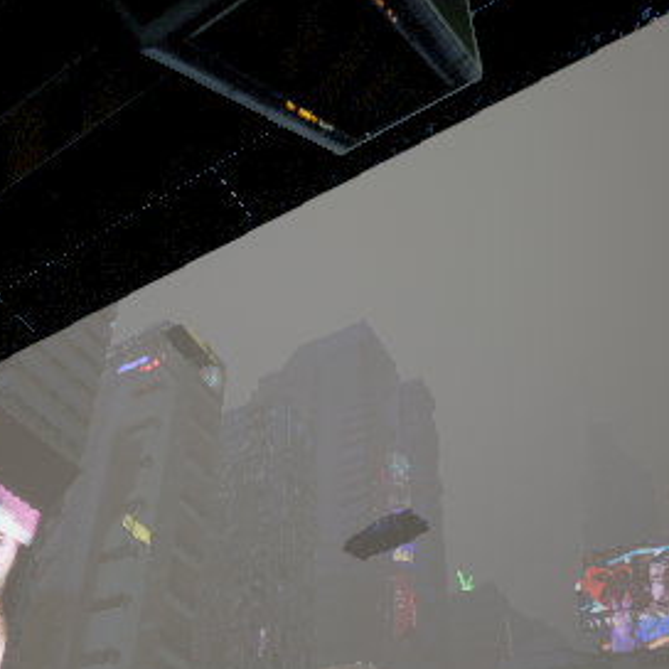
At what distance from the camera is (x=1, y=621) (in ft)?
170

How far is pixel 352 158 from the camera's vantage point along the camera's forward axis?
125 inches

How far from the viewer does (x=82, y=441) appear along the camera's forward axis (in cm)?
6081

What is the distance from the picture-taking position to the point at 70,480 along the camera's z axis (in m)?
58.8
